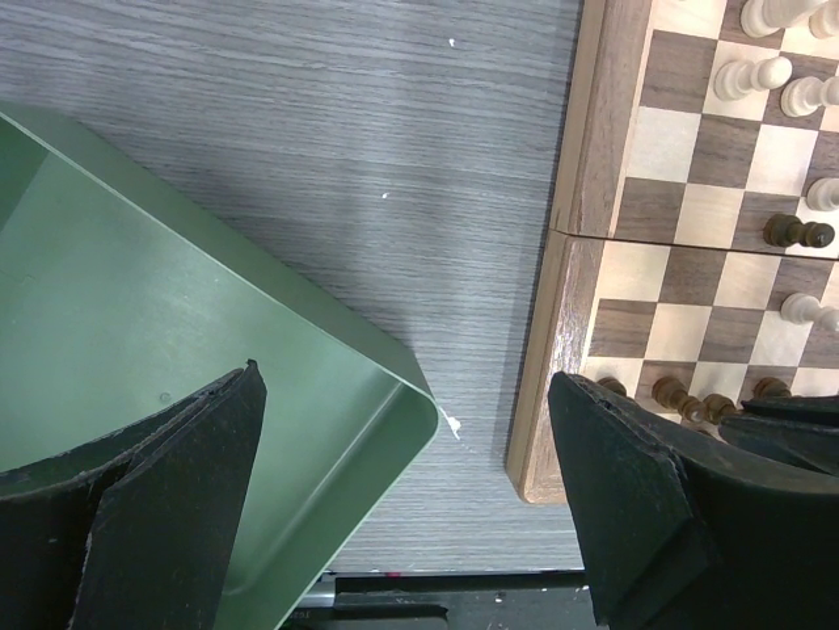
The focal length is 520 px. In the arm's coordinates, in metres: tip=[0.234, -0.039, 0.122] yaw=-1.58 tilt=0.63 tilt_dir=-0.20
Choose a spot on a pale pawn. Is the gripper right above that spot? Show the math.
Pale pawn: pixel (738, 79)
Where the gripper would land: (380, 298)
Gap right in the picture ≈ 0.148 m
Gap up in the picture ≈ 0.099 m
Picture right, in the arm's axes = (cos(yaw), sin(yaw)) = (cos(-1.58), sin(-1.58)) = (-0.009, -1.000)
Picture up, in the arm's axes = (-sin(yaw), cos(yaw)) = (1.000, -0.009)
Move = gap right × picture right + gap up × picture up = 0.148 × (-0.009, -1.000) + 0.099 × (1.000, -0.009) = (0.098, -0.149) m
Target = tip + move = (0.234, -0.039) + (0.098, -0.149) = (0.332, -0.188) m
Distance to move = √(0.098² + (-0.149)²) = 0.178 m
Lined up (within 0.02 m)? 0.178 ≥ 0.02, so no
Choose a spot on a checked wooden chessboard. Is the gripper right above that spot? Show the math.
Checked wooden chessboard: pixel (665, 282)
Where the gripper would land: (380, 298)
Gap right in the picture ≈ 0.135 m
Gap up in the picture ≈ 0.010 m
Picture right, in the arm's axes = (cos(yaw), sin(yaw)) = (cos(-1.58), sin(-1.58)) = (-0.009, -1.000)
Picture up, in the arm's axes = (-sin(yaw), cos(yaw)) = (1.000, -0.009)
Move = gap right × picture right + gap up × picture up = 0.135 × (-0.009, -1.000) + 0.010 × (1.000, -0.009) = (0.009, -0.135) m
Target = tip + move = (0.234, -0.039) + (0.009, -0.135) = (0.243, -0.174) m
Distance to move = √(0.009² + (-0.135)²) = 0.135 m
Lined up (within 0.02 m)? 0.135 ≥ 0.02, so no
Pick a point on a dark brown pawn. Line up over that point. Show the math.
Dark brown pawn: pixel (784, 230)
Where the gripper would land: (380, 298)
Gap right in the picture ≈ 0.185 m
Gap up in the picture ≈ 0.037 m
Picture right, in the arm's axes = (cos(yaw), sin(yaw)) = (cos(-1.58), sin(-1.58)) = (-0.009, -1.000)
Picture up, in the arm's axes = (-sin(yaw), cos(yaw)) = (1.000, -0.009)
Move = gap right × picture right + gap up × picture up = 0.185 × (-0.009, -1.000) + 0.037 × (1.000, -0.009) = (0.035, -0.185) m
Target = tip + move = (0.234, -0.039) + (0.035, -0.185) = (0.269, -0.224) m
Distance to move = √(0.035² + (-0.185)²) = 0.188 m
Lined up to begin with (within 0.02 m)? 0.188 ≥ 0.02, so no
